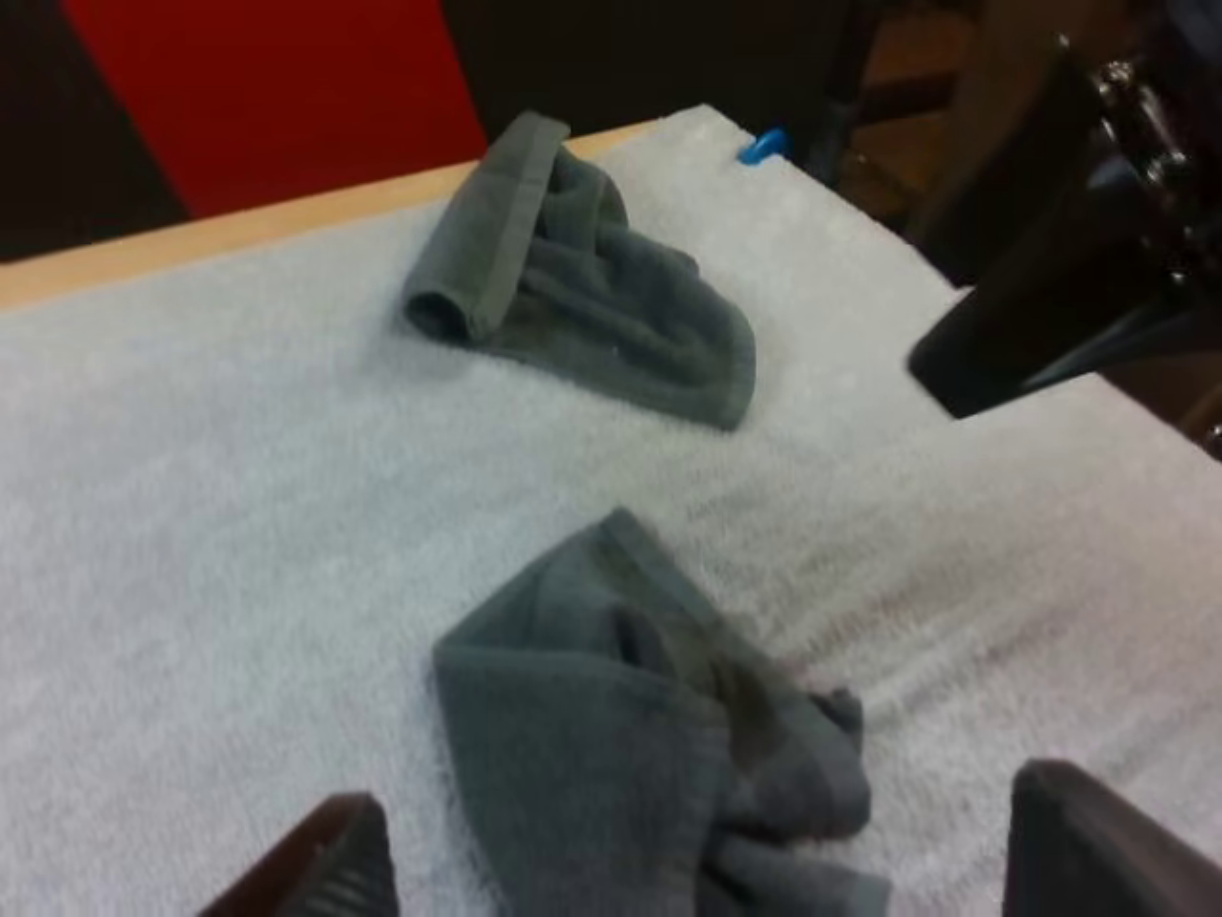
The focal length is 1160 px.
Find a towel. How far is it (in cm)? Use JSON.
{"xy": [531, 272], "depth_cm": 62.9}
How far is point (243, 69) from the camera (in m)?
0.860
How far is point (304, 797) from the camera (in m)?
0.400
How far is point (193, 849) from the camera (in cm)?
37.9
